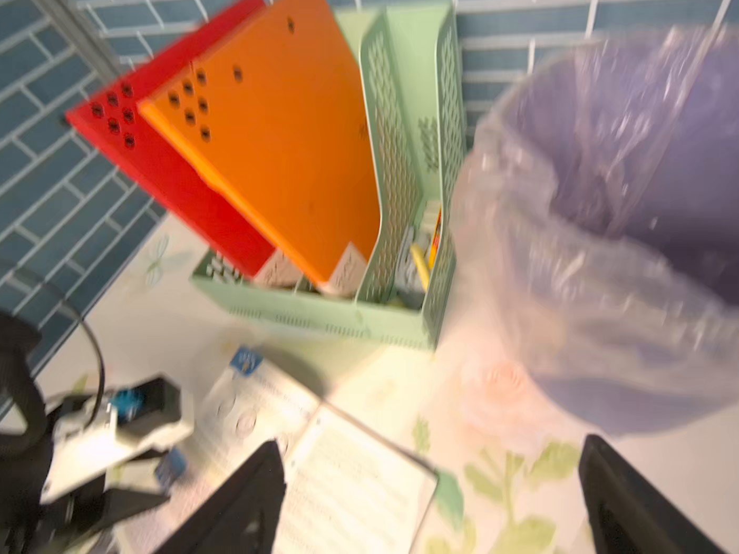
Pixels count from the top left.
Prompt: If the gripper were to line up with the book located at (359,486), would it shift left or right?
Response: left

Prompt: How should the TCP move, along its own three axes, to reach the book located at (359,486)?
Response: left: 6.4cm, down: 29.5cm, forward: 16.7cm

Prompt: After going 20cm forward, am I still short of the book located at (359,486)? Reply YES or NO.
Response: NO

